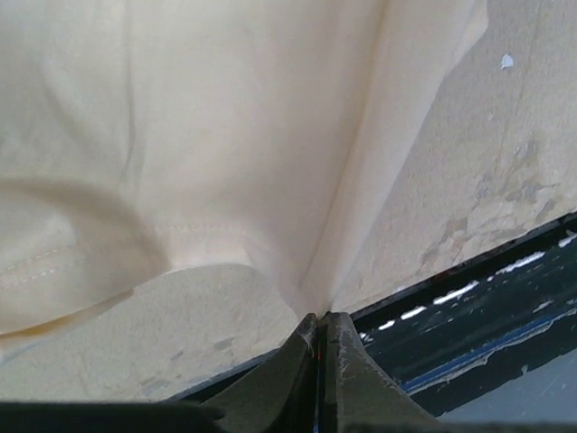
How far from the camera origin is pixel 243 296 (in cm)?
20.2

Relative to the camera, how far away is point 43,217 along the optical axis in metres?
0.158

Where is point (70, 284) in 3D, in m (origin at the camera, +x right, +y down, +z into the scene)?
(-0.071, 0.023, 0.170)

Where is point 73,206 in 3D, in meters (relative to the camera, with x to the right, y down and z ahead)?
(-0.065, -0.003, 0.159)

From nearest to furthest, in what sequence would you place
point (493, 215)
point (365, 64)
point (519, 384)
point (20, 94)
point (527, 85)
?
point (20, 94) → point (365, 64) → point (527, 85) → point (493, 215) → point (519, 384)

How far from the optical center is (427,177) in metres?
0.192

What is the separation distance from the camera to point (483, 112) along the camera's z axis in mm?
181

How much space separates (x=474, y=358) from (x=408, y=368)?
0.147 ft

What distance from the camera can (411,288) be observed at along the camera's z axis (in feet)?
0.757

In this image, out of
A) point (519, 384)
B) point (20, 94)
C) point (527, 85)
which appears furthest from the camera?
point (519, 384)

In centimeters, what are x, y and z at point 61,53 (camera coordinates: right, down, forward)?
(-5.7, -4.1, 13.2)

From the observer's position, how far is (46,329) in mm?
179

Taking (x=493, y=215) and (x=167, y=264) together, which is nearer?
(x=167, y=264)

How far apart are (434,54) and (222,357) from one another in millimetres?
155

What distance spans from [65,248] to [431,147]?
5.27 inches

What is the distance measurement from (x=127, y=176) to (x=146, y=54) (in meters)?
0.038

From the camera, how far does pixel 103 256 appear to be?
0.170 meters

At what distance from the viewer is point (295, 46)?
0.147 meters

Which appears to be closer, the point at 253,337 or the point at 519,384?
the point at 253,337

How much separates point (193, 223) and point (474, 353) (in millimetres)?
192

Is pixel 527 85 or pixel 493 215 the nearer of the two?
pixel 527 85

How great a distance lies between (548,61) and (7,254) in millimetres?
200

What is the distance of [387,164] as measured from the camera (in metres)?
0.183
